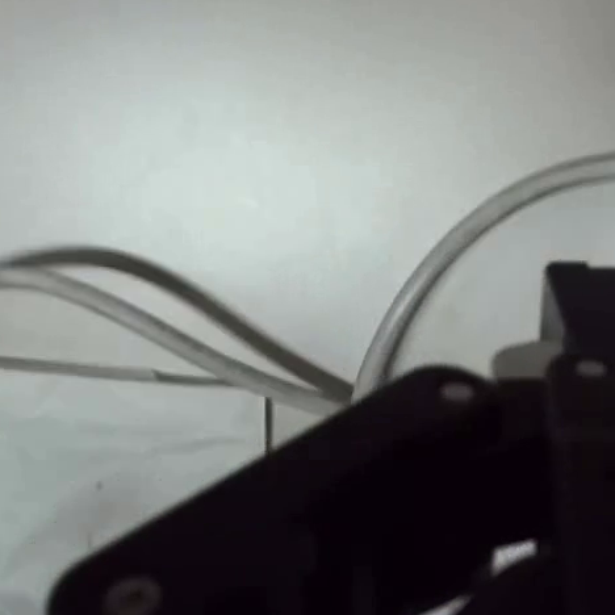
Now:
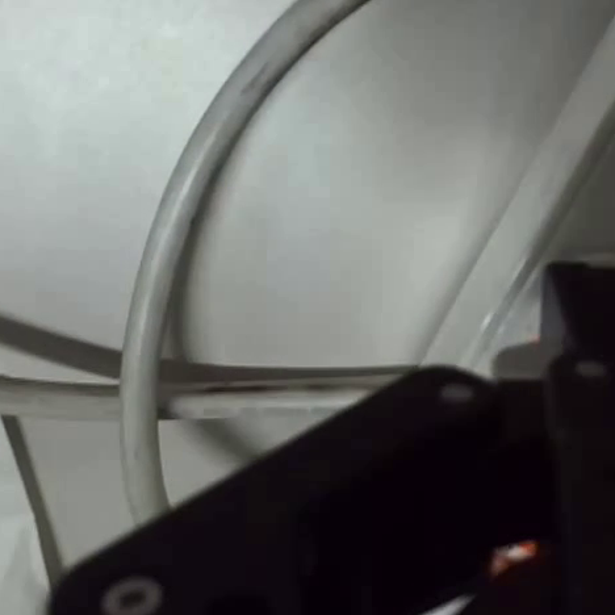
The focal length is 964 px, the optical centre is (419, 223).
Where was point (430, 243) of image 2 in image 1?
hidden
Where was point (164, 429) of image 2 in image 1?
hidden
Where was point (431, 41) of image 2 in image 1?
[577, 224]
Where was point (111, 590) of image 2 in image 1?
on the gripper
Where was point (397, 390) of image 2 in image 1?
on the gripper
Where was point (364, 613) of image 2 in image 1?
on the gripper
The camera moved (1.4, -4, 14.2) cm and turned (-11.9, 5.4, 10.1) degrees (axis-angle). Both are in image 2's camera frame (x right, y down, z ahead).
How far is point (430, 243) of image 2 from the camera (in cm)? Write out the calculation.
In image 1: hidden, so can't triangulate
Estimated depth ≈ 22.0 cm
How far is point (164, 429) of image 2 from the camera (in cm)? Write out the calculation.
In image 1: hidden, so can't triangulate
Estimated depth ≈ 24.3 cm
